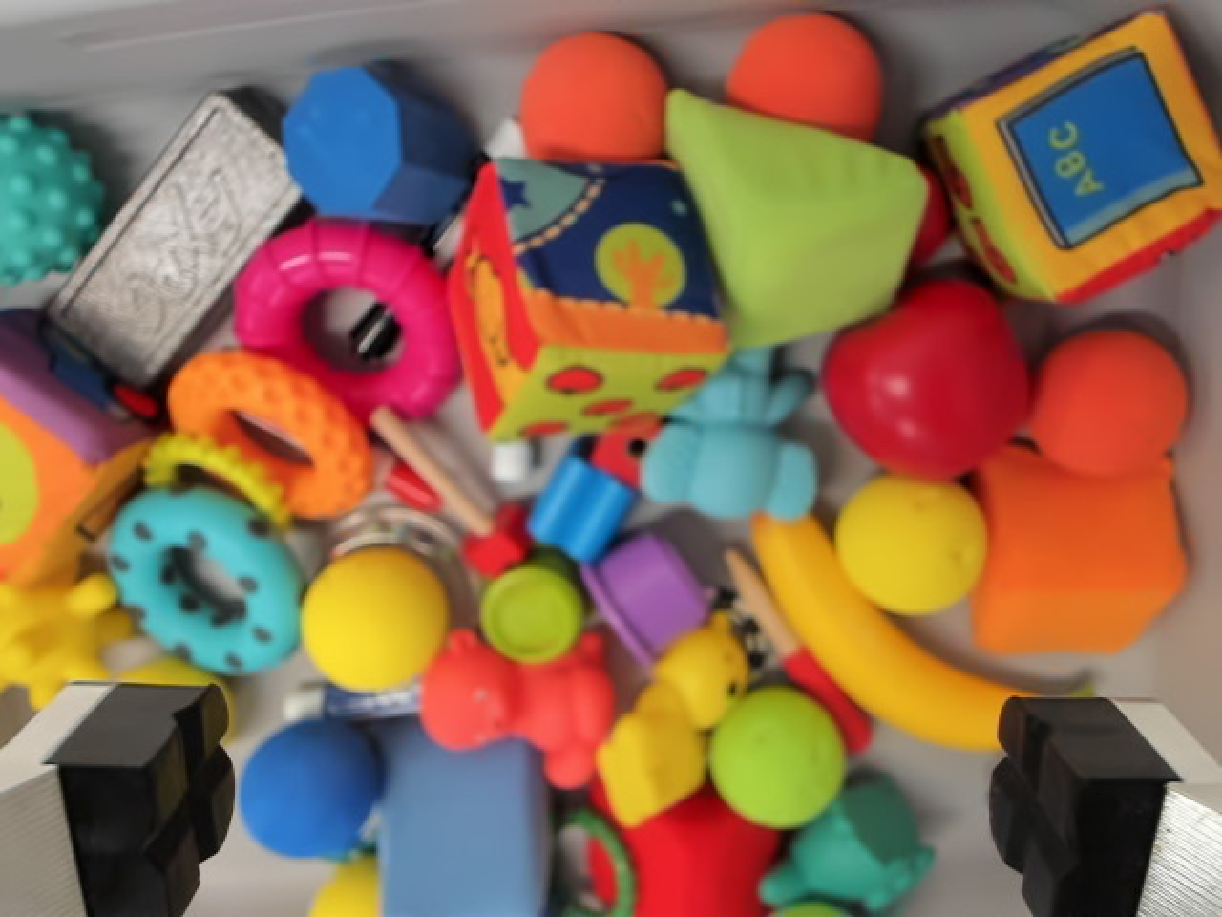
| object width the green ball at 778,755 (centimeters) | 5.9 |
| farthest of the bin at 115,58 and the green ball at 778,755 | green ball |
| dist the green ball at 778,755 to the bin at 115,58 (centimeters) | 37.8 |
